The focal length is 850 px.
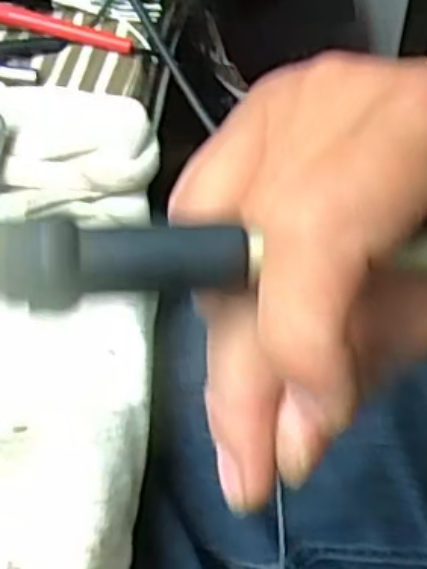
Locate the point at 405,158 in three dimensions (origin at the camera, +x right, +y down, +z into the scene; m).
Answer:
(0.039, -0.026, 0.169)

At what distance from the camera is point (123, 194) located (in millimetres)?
365

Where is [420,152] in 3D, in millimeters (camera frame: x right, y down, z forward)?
(42, -27, 171)

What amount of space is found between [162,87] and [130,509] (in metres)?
0.207

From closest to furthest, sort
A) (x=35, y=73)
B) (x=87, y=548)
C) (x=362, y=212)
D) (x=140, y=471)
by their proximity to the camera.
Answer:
(x=362, y=212) → (x=87, y=548) → (x=140, y=471) → (x=35, y=73)

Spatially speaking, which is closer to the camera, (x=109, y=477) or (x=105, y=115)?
(x=109, y=477)

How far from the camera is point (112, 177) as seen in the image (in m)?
0.361

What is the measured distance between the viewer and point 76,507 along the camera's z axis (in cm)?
32.1

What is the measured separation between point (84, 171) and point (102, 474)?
124mm

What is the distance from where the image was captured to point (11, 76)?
15.70 inches

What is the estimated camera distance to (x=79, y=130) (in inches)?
14.45

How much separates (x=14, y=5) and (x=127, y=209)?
121mm

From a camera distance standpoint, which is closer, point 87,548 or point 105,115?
point 87,548

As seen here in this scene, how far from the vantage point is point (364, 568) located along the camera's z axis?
16.04 inches

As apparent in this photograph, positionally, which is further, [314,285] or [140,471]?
[140,471]

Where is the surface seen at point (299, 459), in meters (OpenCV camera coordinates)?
(0.019, 0.039, 0.191)

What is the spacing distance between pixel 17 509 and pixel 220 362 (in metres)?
0.164

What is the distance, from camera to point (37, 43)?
40.4cm

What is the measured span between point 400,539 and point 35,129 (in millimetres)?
250

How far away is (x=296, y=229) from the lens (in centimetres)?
16.4

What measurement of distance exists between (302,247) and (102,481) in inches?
7.50

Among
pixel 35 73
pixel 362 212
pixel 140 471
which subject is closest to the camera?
pixel 362 212

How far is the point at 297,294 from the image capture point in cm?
16.5
